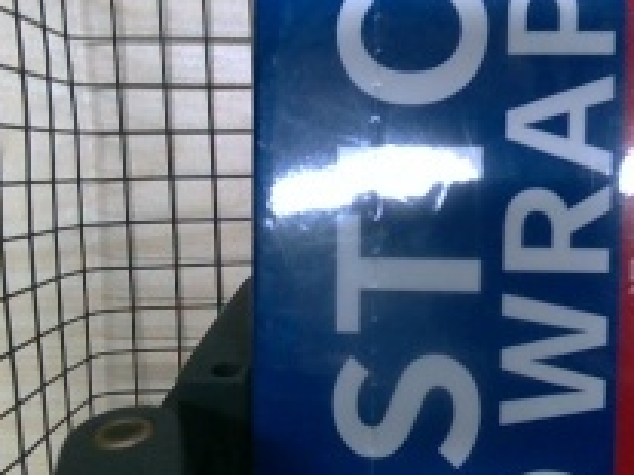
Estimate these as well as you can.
Question: what is distance of the spot at pixel column 280, row 62 to the camera
A rough figure will do. Don't use digits.
Answer: three inches

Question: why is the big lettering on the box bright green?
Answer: the big lettering isn't green, it's white or pale grey.

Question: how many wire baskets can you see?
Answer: just one

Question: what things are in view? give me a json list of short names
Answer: ["blue box with lettering", "wire basket", "dark gripper part"]

